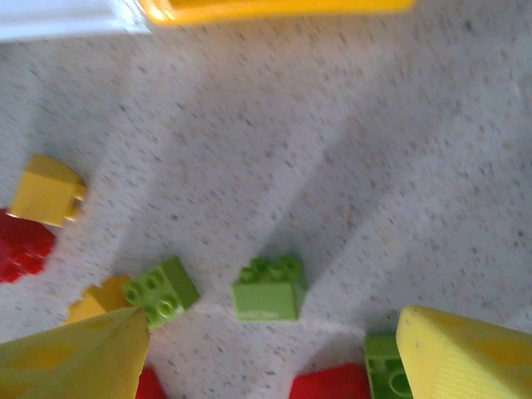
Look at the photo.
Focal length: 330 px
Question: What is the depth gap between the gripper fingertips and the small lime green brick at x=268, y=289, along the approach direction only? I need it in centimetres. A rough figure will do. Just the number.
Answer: 5

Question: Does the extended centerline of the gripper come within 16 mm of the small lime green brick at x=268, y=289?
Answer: no

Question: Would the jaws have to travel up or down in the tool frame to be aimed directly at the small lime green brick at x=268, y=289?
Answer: down

